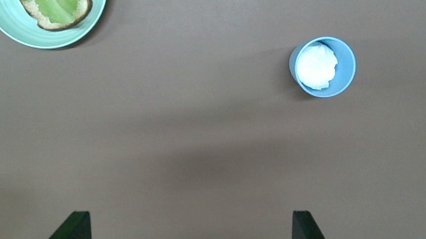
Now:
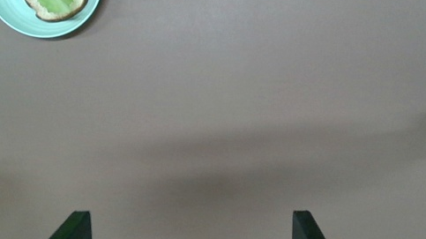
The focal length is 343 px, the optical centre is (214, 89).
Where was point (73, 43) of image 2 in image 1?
[78, 53]
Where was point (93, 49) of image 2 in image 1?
[100, 59]
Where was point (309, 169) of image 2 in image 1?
[329, 177]
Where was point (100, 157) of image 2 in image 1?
[112, 170]
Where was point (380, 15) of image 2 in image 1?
[404, 14]
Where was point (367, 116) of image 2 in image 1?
[390, 121]
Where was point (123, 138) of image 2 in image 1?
[135, 149]
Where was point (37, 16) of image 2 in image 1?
[39, 25]
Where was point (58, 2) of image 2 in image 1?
[61, 11]
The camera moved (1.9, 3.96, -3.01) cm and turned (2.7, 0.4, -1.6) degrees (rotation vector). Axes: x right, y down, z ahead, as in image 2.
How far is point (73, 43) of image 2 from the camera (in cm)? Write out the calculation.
Match in image 1: (78, 53)
Lens distortion: small
Corrected for the turn = (78, 53) rotated by (-2.7, -0.4, 1.6) degrees = (77, 65)
Parallax in y = 65 - 43 = 22 px
Pixels from centre = 65 - 89 = -24 px
Depth = (focal length · move down - pixels from centre · move ahead) / parallax = (343 · 3.96 - (-24) · (-3.01)) / 22 = (1358.28 - 72.24) / 22 = 1286.04 / 22 = 58.5 cm
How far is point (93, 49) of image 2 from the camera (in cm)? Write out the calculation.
Match in image 1: (100, 59)
Lens distortion: small
Corrected for the turn = (100, 59) rotated by (-2.7, -0.4, 1.6) degrees = (98, 72)
Parallax in y = 72 - 49 = 23 px
Pixels from centre = 72 - 89 = -17 px
Depth = (focal length · move down - pixels from centre · move ahead) / parallax = (343 · 3.96 - (-17) · (-3.01)) / 23 = (1358.28 - 51.17) / 23 = 1307.11 / 23 = 56.8 cm
